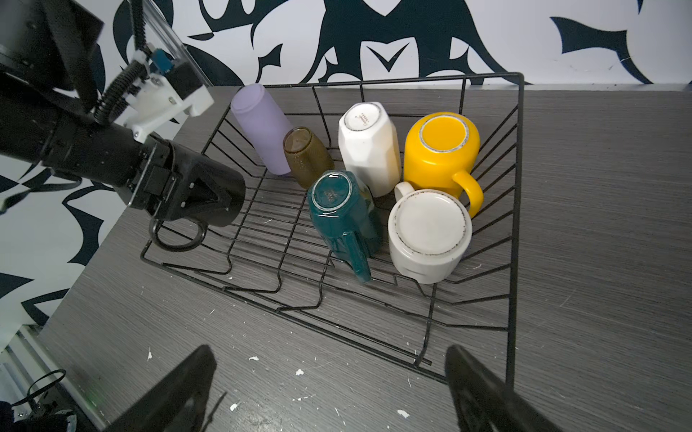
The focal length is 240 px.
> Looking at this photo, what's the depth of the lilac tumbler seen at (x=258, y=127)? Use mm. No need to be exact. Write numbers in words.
three hundred eighty-two millimetres
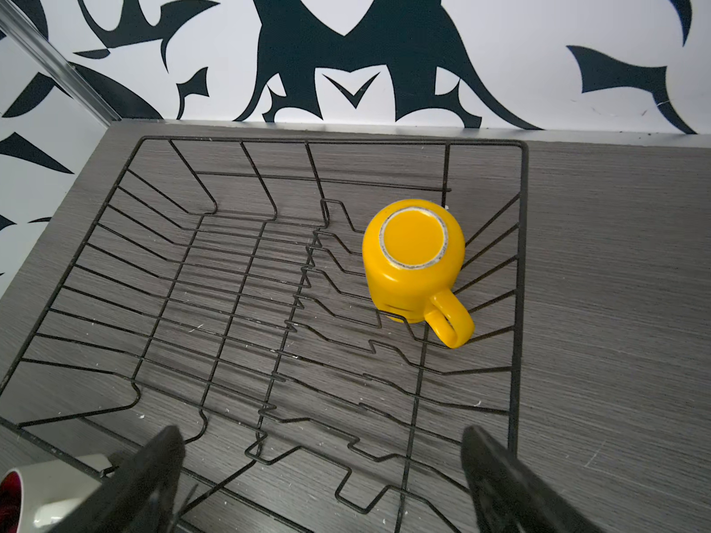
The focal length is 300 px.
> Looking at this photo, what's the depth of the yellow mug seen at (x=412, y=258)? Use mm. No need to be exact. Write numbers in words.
two hundred thirty-two millimetres
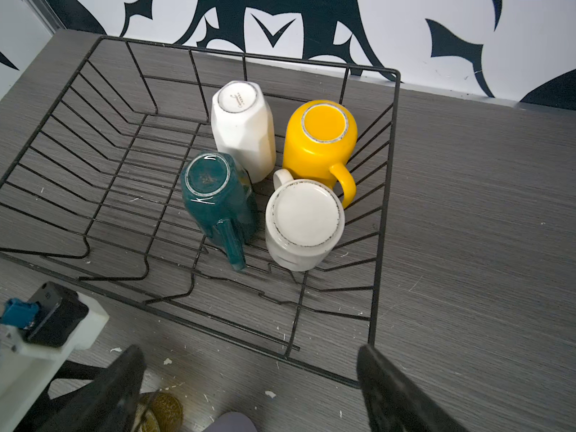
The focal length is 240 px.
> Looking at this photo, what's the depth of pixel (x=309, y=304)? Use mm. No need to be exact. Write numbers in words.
three hundred twenty-nine millimetres
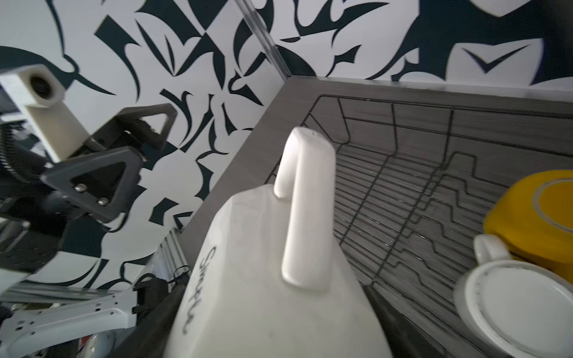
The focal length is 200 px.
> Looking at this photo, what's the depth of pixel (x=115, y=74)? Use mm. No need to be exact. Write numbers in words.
five hundred thirty-one millimetres
